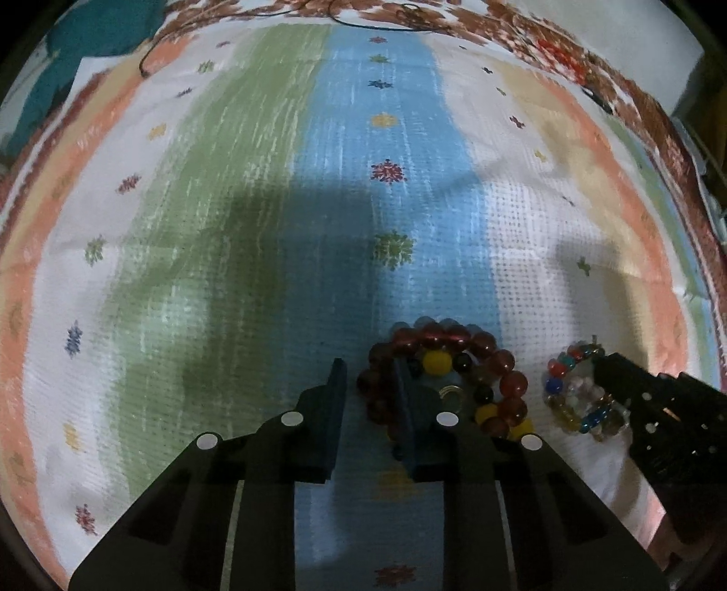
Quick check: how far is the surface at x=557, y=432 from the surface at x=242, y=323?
Around 17.8 cm, point to point.
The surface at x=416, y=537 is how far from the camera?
It's 9.8 cm away.
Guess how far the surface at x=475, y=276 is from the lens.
It's roughly 14.1 cm from the lens.
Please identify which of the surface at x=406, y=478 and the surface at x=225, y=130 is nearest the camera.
The surface at x=406, y=478.
